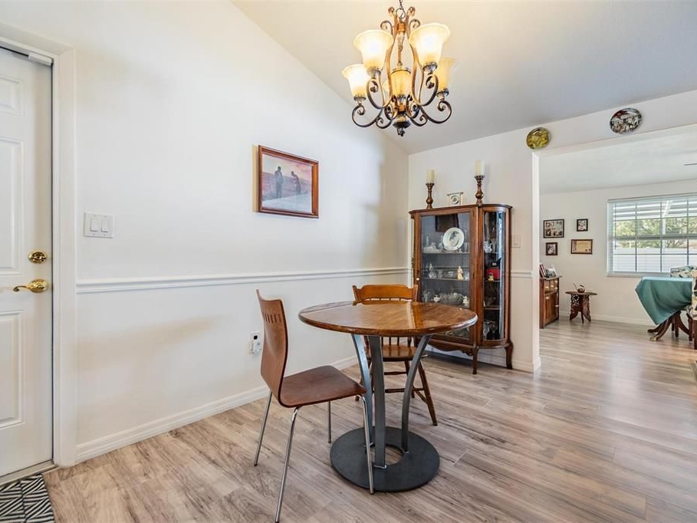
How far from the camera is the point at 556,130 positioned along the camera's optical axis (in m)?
2.89

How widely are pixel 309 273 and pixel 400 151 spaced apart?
1869mm

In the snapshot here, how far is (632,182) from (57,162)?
6.87 metres

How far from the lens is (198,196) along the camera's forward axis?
7.06ft

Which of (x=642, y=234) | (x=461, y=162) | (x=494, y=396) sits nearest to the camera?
(x=494, y=396)

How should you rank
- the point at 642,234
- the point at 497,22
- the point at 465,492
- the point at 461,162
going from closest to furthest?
the point at 465,492
the point at 497,22
the point at 461,162
the point at 642,234

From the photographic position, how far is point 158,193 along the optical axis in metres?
1.98

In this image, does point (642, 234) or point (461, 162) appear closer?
point (461, 162)

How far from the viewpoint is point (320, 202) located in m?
2.91

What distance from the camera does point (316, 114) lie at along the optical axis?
9.46 feet

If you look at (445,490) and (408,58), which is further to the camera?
(408,58)

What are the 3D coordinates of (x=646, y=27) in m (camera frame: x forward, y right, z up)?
(1.92, 1.73, 1.36)

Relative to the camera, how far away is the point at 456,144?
3471 millimetres

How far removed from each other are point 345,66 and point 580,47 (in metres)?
1.62

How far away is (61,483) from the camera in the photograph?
1.56 metres

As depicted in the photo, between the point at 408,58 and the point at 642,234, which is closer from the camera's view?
the point at 408,58

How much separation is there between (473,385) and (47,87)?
3.34 metres

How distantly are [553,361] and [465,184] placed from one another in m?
2.00

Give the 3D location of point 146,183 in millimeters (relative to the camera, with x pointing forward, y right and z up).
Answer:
(1931, -1158, 447)

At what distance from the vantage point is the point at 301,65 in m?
2.76

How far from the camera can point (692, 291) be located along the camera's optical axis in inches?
156

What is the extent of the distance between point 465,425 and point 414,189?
102 inches

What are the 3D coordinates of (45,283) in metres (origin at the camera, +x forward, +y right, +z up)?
(1.68, -1.50, -0.11)
